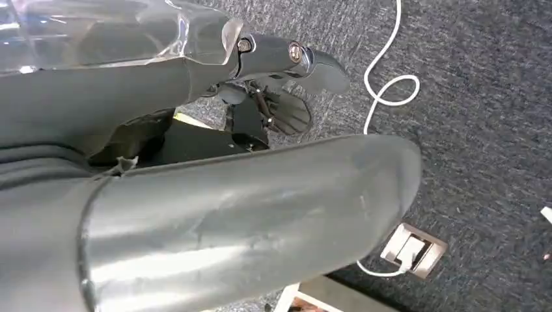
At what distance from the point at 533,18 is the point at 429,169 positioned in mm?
353

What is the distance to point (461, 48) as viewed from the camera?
582mm

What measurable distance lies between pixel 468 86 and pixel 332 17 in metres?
0.335

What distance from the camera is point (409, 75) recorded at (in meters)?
0.623

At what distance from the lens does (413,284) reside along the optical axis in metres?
0.756

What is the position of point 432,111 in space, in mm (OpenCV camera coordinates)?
(346, -105, 630)

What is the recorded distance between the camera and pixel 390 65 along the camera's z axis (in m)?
0.629

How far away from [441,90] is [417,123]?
87mm

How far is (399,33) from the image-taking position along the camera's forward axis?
1.990 ft

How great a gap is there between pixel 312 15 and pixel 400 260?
667 mm

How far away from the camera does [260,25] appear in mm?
692

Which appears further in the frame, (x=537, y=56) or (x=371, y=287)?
(x=371, y=287)

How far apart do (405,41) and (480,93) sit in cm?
19.7

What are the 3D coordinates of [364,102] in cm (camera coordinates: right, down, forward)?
(20.2, -13.2, 66.7)

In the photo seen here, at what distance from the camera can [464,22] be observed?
1.866ft

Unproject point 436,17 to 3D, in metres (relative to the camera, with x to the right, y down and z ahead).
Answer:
(0.328, -0.294, 0.580)

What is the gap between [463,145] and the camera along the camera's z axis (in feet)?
2.074

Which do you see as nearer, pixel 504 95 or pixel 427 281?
pixel 504 95

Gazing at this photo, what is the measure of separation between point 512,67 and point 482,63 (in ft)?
0.187

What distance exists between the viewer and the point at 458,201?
669mm

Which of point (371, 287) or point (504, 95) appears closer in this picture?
point (504, 95)
